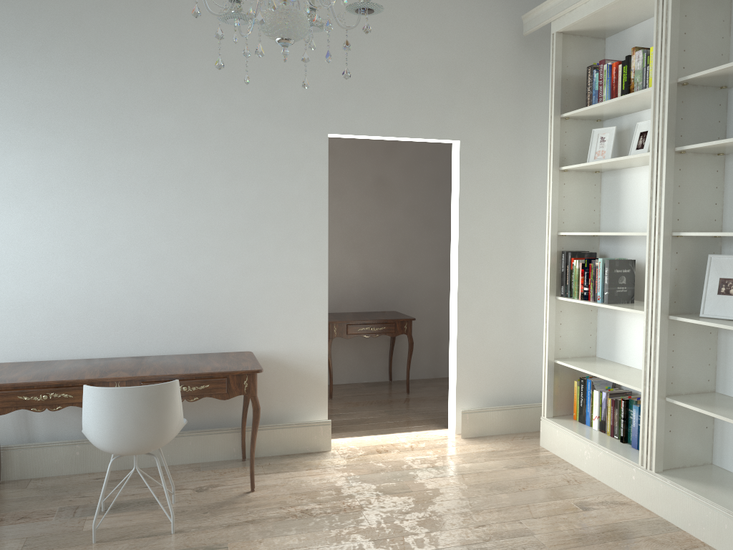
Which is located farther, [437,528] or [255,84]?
[255,84]

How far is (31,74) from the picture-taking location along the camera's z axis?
350cm

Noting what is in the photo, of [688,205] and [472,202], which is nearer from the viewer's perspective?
[688,205]

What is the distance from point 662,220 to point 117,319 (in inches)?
118

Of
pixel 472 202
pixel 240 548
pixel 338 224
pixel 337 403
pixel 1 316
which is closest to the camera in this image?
pixel 240 548

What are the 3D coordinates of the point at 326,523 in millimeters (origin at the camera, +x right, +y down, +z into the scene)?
(-192, 1182, 3017)

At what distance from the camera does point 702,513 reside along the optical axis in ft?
9.39

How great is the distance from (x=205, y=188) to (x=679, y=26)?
267cm

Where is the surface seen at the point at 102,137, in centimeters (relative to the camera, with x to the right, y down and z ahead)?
(-151, -79, 362)

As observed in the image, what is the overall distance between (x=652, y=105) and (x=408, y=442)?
2490mm

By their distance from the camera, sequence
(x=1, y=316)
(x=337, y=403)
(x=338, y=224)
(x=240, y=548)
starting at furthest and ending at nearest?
(x=338, y=224) > (x=337, y=403) > (x=1, y=316) > (x=240, y=548)

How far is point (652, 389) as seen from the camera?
3.17m

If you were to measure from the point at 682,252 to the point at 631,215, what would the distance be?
0.75 m

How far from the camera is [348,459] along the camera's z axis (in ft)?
12.7

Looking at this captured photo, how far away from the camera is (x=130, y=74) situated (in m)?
3.64

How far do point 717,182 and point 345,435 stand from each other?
2.71 meters

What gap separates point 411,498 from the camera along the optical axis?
3.31 m

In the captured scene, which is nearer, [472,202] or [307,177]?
[307,177]

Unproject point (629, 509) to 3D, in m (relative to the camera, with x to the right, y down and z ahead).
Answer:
(1.32, 1.18, 3.19)

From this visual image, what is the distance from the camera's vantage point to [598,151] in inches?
152

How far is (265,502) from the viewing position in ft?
10.7

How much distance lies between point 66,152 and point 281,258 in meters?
1.35

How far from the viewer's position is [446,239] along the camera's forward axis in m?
6.02
